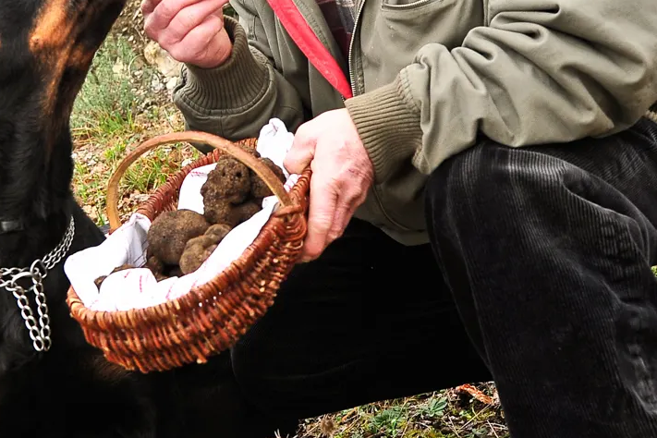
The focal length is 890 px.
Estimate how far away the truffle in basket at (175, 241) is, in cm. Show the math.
Endpoints: (197, 212), (153, 271)
Actual size ≈ 16.9 cm
Apparent size = √((197 - 153)² + (271 - 212)²) = 74 px
Distance from the camera = focal length · actual size / apparent size = 890 · 16.9 / 74 = 203.3 cm
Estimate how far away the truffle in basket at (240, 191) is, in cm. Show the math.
Endpoints: (252, 169), (208, 222)
Actual size ≈ 16.1 cm
Apparent size = √((252 - 208)² + (222 - 169)²) = 69 px
Distance from the camera = focal length · actual size / apparent size = 890 · 16.1 / 69 = 207.7 cm
